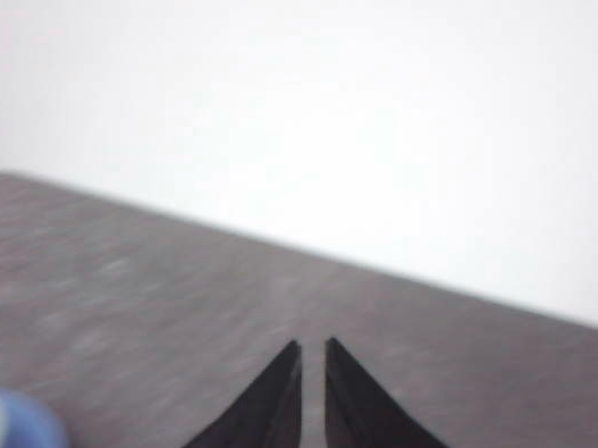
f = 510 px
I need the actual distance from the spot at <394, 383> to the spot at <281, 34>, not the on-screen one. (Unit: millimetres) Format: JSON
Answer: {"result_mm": 474}
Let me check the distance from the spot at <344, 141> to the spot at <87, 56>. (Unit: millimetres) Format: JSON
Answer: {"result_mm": 432}
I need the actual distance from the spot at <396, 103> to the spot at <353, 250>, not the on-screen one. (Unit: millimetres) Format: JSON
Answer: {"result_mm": 228}
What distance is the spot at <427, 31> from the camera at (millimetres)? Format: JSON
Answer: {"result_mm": 636}
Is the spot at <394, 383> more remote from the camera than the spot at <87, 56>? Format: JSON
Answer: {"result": false}
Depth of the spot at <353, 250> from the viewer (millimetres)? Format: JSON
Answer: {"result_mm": 780}
